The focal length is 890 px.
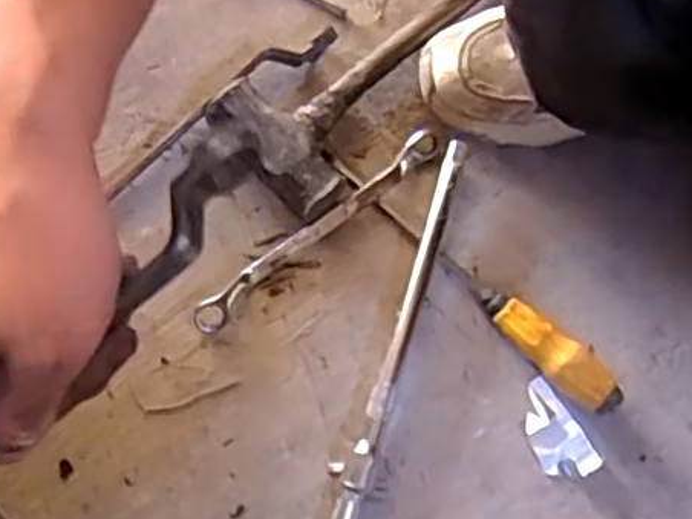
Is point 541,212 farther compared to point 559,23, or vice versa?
point 541,212

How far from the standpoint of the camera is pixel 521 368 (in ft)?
2.07

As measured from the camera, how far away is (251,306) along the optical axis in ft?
2.03

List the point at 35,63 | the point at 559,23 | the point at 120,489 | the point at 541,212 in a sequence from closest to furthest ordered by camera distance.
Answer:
the point at 35,63 < the point at 559,23 < the point at 120,489 < the point at 541,212

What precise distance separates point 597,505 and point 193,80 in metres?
0.41

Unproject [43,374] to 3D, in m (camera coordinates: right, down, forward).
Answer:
(-0.092, 0.035, 0.267)

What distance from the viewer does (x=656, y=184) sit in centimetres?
68.0

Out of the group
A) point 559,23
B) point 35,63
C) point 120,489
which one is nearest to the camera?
point 35,63

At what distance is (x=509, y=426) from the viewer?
0.61 m

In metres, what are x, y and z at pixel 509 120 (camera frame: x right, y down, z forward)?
(0.115, -0.099, 0.641)

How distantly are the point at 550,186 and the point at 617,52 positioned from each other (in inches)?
9.53

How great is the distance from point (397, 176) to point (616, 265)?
0.17 meters

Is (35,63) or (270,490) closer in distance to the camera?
(35,63)

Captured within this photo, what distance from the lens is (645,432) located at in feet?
2.04

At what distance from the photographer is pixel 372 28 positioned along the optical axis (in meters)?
0.69

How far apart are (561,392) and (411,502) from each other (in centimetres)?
12.6

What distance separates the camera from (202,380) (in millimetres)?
602

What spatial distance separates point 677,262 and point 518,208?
11.8cm

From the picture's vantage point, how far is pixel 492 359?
2.083 ft

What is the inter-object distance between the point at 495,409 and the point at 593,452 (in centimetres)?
6.8

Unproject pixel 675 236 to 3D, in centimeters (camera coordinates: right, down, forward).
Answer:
(23.8, -1.7, 66.6)

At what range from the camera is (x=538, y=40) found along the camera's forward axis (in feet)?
1.50
